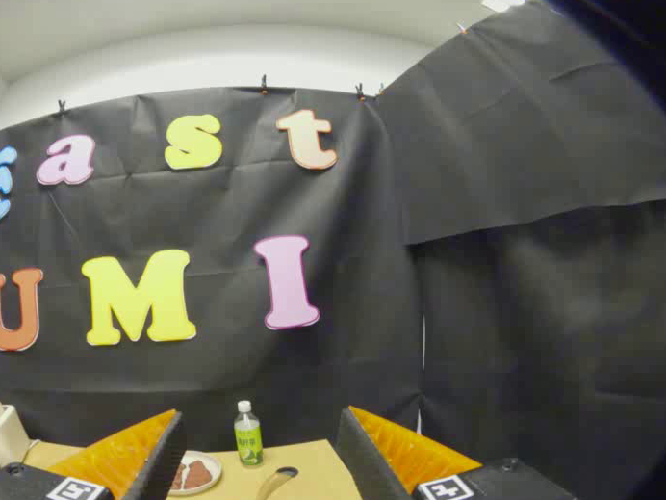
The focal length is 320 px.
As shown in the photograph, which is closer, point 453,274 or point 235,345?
point 235,345

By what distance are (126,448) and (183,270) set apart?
80.9 cm

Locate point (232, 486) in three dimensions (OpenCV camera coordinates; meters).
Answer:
(-0.183, 0.575, 0.452)

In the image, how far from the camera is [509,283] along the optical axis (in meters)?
0.713

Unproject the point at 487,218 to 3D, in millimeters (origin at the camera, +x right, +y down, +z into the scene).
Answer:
(425, -111, 763)

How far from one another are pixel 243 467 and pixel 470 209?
965 millimetres

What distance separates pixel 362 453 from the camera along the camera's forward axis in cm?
9.9

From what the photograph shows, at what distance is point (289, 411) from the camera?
0.811m

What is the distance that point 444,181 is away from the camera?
894 mm

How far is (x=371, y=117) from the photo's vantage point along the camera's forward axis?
1.118 m

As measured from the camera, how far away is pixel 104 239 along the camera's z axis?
0.728 m

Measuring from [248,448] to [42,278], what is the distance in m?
0.825

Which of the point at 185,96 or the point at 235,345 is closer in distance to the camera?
the point at 235,345

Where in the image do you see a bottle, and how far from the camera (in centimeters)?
(246,434), 54.5 centimeters

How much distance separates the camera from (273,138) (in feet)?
3.223

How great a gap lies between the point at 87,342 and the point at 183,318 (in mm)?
320

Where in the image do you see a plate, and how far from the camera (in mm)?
(196, 473), 465 mm

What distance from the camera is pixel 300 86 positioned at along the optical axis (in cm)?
110.7

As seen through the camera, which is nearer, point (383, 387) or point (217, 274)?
point (217, 274)
